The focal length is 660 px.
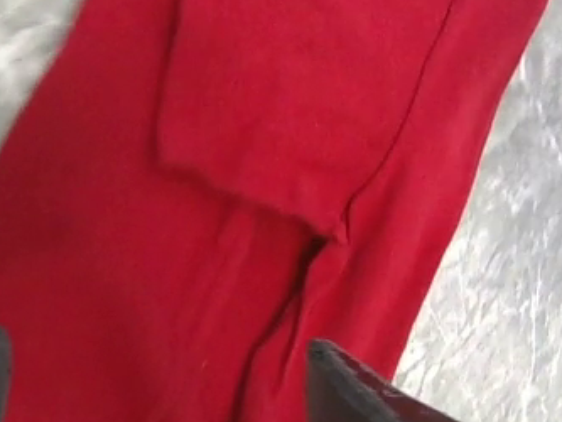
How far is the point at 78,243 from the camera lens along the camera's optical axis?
0.809 ft

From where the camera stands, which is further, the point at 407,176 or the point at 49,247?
the point at 407,176

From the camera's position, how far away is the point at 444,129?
381 millimetres

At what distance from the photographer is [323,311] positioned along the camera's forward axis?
32.7 cm

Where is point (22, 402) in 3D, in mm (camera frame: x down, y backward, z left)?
(71, -231, 96)

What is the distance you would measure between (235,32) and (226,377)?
6.04 inches

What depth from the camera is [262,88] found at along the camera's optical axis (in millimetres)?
308

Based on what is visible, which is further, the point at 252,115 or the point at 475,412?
the point at 475,412

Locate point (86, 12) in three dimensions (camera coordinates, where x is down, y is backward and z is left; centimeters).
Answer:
(-7.7, -25.5, 7.5)

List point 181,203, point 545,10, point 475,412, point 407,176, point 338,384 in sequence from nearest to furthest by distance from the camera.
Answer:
point 338,384 → point 181,203 → point 407,176 → point 475,412 → point 545,10

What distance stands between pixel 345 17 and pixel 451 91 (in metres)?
0.085

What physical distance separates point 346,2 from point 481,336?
0.760ft

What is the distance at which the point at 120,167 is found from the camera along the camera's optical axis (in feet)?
0.853

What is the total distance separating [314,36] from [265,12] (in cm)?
3.0

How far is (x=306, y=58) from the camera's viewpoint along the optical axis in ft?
1.062

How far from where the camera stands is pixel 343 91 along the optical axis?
0.336 metres

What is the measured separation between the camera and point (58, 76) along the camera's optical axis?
24.6 cm

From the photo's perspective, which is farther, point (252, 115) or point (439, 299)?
point (439, 299)

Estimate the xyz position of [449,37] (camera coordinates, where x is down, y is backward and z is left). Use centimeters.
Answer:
(-9.4, -38.8, -9.1)

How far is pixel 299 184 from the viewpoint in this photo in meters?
0.315

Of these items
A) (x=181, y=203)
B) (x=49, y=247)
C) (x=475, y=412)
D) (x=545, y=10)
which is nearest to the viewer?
(x=49, y=247)

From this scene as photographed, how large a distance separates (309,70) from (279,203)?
0.067m

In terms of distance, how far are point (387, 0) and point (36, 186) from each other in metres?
0.212
